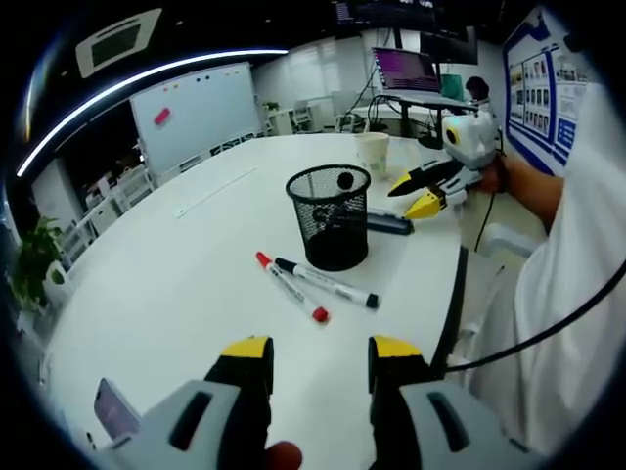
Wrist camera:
depth at point (x=380, y=122):
2.277m
point (x=334, y=278) vs point (x=300, y=331) nearer camera:
Point (x=300, y=331)
which farther point (x=194, y=257) vs point (x=461, y=164):
Point (x=194, y=257)
viewer distance to point (x=257, y=255):
0.266m
camera range to point (x=245, y=90):
1.159m
